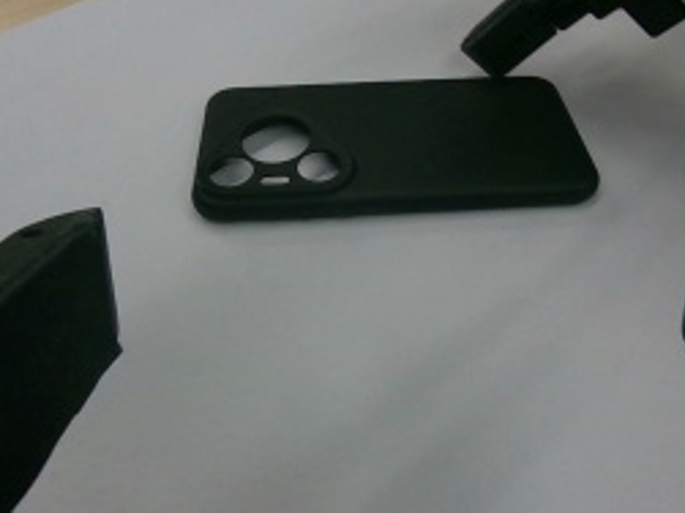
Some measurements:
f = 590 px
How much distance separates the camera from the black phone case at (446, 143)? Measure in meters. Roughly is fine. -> Approximately 0.26 meters.
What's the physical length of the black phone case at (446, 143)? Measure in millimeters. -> close to 165 millimeters
